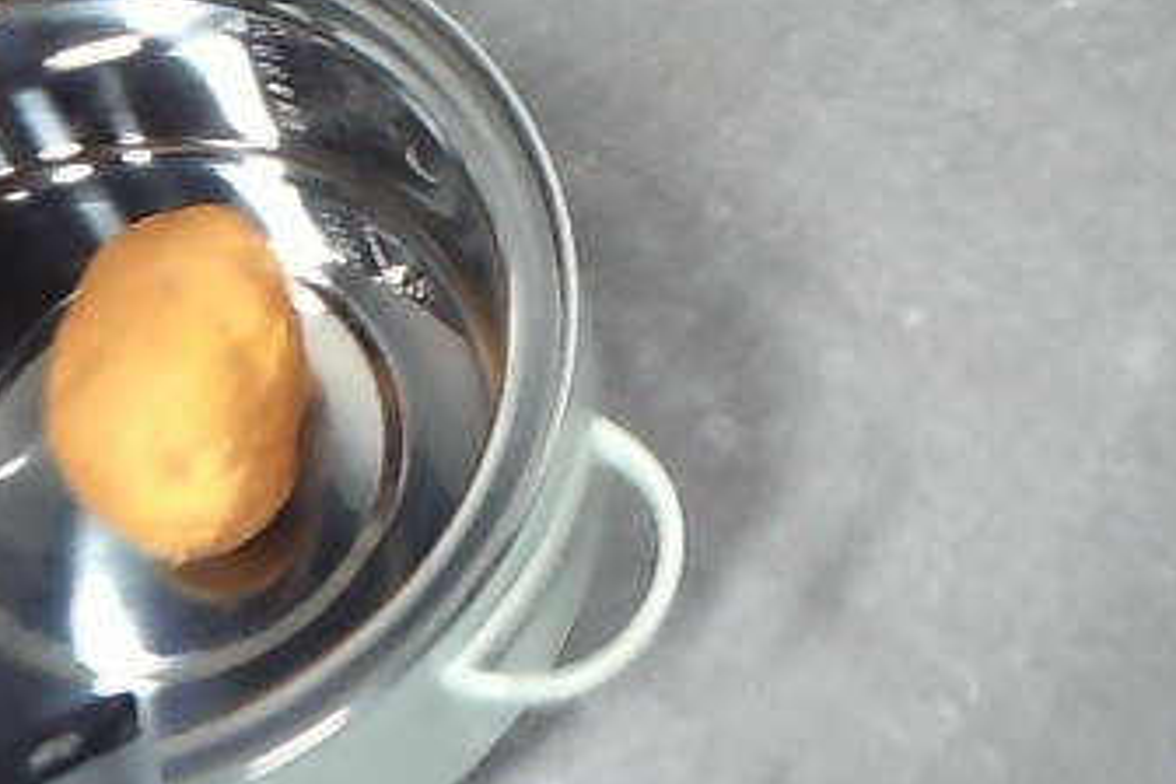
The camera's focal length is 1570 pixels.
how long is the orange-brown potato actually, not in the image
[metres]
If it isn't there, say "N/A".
0.091
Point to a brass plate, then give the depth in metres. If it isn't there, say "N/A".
N/A
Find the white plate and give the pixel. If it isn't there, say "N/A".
N/A
